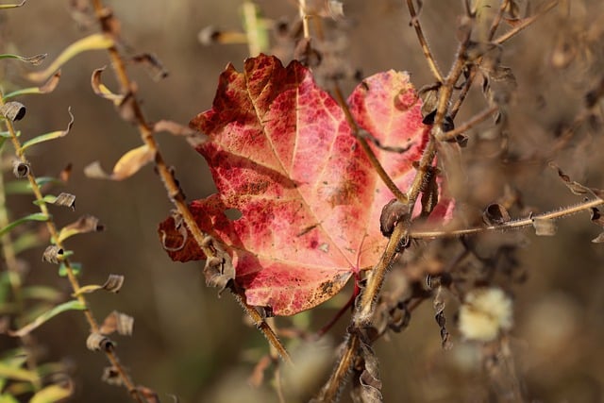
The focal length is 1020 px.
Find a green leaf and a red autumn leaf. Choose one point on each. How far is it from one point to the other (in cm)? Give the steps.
Green leaf: pixel (48, 316), depth ≈ 32.9 cm
Red autumn leaf: pixel (298, 179), depth ≈ 32.0 cm
Gap in the image plane ≈ 9.2 cm
Depth gap = 32.9 - 32.0 = 0.9 cm
Straight-line distance = √(gap in the image plane² + depth gap²) = √(9.2² + 0.9²) = 9.2 cm
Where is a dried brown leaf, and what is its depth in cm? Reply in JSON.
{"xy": [123, 164], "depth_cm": 26.7}
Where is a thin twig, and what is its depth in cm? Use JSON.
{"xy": [511, 224], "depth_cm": 29.9}
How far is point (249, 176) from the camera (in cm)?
31.0
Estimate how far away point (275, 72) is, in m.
0.31
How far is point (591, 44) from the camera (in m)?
0.42
